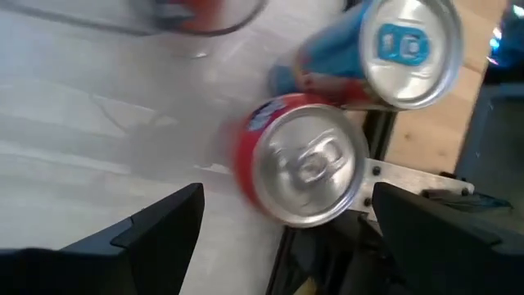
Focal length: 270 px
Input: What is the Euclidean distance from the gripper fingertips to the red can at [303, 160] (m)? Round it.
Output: 0.02 metres
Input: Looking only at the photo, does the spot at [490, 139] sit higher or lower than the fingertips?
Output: Higher
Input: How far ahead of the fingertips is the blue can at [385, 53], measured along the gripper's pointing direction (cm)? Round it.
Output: 3 centimetres
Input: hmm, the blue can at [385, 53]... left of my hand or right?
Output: Right
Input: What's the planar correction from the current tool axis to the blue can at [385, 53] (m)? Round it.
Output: 0.04 metres to the right, then 0.05 metres up
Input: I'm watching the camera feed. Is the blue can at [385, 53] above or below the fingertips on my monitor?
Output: Above
